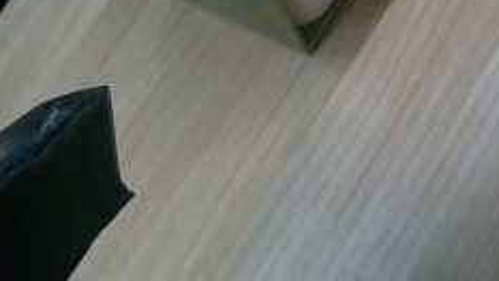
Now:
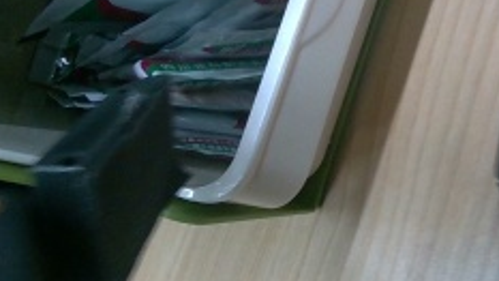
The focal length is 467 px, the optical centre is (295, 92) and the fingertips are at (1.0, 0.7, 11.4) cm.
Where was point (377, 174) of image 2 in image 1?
[377, 28]
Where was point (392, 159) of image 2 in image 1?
[395, 16]
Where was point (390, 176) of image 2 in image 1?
[390, 30]
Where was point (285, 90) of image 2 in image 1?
out of view
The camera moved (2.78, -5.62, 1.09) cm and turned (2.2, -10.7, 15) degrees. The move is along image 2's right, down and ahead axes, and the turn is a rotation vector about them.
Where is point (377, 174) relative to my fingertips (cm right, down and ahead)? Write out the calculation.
Same point in image 1: (377, 28)
Lens distortion: small
With the camera's turn undone = (377, 28) rotated by (-2.2, 10.7, -15) degrees = (451, 12)
Shift in y = 12 - 174 = -162 px
Pixels from centre = 12 - 92 = -80 px
Depth = (focal length * move down - pixels from centre * move ahead) / shift = (467 * (-5.62) - (-80) * 1.09) / (-162) = (-2624.54 - (-87.2)) / (-162) = -2537.34 / (-162) = 15.7 cm
Right of the camera = (x - centre x) * depth / focal length = (377 - 295) * 15.7 / 467 = 2.8 cm
Down from the camera = (y - centre y) * depth / focal length = (174 - 92) * 15.7 / 467 = 2.8 cm
From the fingertips = (right, down, depth) - fingertips = (2.8, 2.8, 15.7) - (1.0, 0.7, 11.4) = (1.8, 2.1, 4.3) cm
Between the fingers? no
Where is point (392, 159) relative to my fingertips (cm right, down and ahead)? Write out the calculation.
Same point in image 1: (395, 16)
Lens distortion: small
With the camera's turn undone = (395, 16) rotated by (-2.2, 10.7, -15) degrees = (467, -6)
Shift in y = -6 - 159 = -165 px
Pixels from centre = -6 - 92 = -98 px
Depth = (focal length * move down - pixels from centre * move ahead) / shift = (467 * (-5.62) - (-98) * 1.09) / (-165) = (-2624.54 - (-106.82)) / (-165) = -2517.72 / (-165) = 15.3 cm
Right of the camera = (x - centre x) * depth / focal length = (392 - 295) * 15.3 / 467 = 3.2 cm
Down from the camera = (y - centre y) * depth / focal length = (159 - 92) * 15.3 / 467 = 2.2 cm
From the fingertips = (right, down, depth) - fingertips = (3.2, 2.2, 15.3) - (1.0, 0.7, 11.4) = (2.2, 1.5, 3.9) cm
Between the fingers? no
